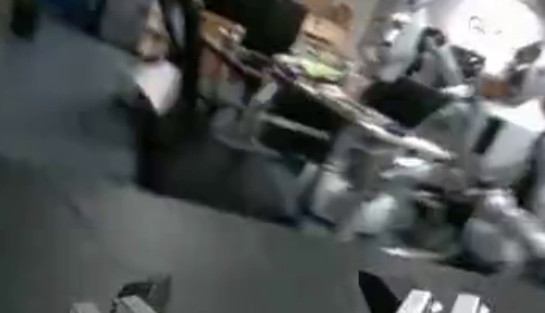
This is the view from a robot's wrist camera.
* **closest to lens, the spot at (267, 48) or the spot at (11, 103):** the spot at (267, 48)
* **the spot at (433, 53) depth (from camera):** 2.96 m
* **distance camera to the spot at (514, 189):** 1.94 m
* **excess range of the spot at (62, 96) relative to the spot at (433, 59):** 0.65 m
* **dist the spot at (267, 48) to the spot at (433, 53):** 1.03 m
* **range the spot at (351, 82) to the spot at (433, 59):** 0.88 m
* **depth reading for the spot at (351, 82):** 2.32 m
